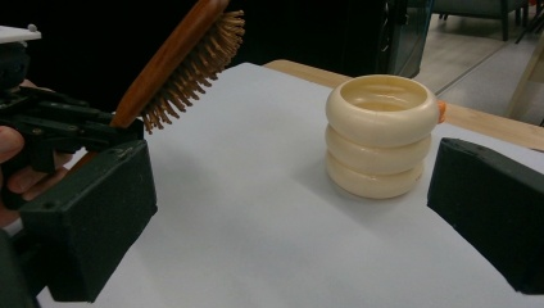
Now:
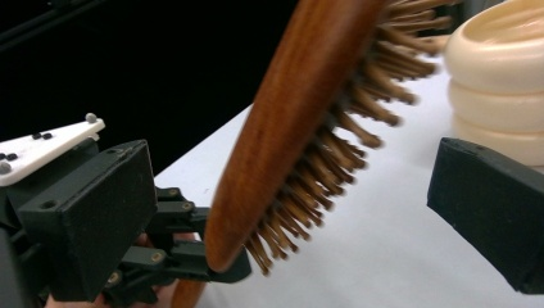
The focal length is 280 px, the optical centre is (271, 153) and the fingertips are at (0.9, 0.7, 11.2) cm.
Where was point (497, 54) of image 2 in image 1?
[357, 113]
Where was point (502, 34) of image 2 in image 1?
[368, 97]
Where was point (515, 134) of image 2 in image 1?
[360, 173]
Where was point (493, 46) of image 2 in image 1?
[355, 107]
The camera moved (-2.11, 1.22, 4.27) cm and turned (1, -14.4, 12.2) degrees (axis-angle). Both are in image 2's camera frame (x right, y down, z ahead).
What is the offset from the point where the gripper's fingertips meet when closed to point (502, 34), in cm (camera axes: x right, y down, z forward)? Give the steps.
In image 1: (368, 97)
Lens distortion: small
With the camera's turn undone = (368, 97) rotated by (-1, 14.4, -12.2) degrees = (439, 66)
Parallax in x = 439 - 502 = -63 px
Pixels from centre = 439 - 271 = 168 px
Depth = (focal length * move right - pixels from centre * move ahead) / parallax = (280 * (-2.11) - 168 * 4.27) / (-63) = (-590.8 - 717.36) / (-63) = -1308.16 / (-63) = 20.8 cm
Right of the camera: about 17.3 cm
Down from the camera: about -9.0 cm
Offset = (right, down, depth) - fingertips = (17.3, -9.0, 20.8) - (0.9, 0.7, 11.2) = (16.4, -9.7, 9.6) cm
Would closing now pinch that exact spot? no
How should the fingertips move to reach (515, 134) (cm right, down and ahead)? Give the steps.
In image 1: (360, 173)
Lens distortion: small
With the camera's turn undone = (360, 173) rotated by (-1, 14.4, -12.2) degrees = (449, 151)
Parallax in x = 449 - 515 = -66 px
Pixels from centre = 449 - 271 = 178 px
Depth = (focal length * move right - pixels from centre * move ahead) / parallax = (280 * (-2.11) - 178 * 4.27) / (-66) = (-590.8 - 760.06) / (-66) = -1350.86 / (-66) = 20.5 cm
Right of the camera = (x - centre x) * depth / focal length = (515 - 271) * 20.5 / 280 = 17.9 cm
Down from the camera = (y - centre y) * depth / focal length = (134 - 153) * 20.5 / 280 = -1.4 cm
Offset = (right, down, depth) - fingertips = (17.9, -1.4, 20.5) - (0.9, 0.7, 11.2) = (17.0, -2.1, 9.3) cm
Would closing now pinch that exact spot? no
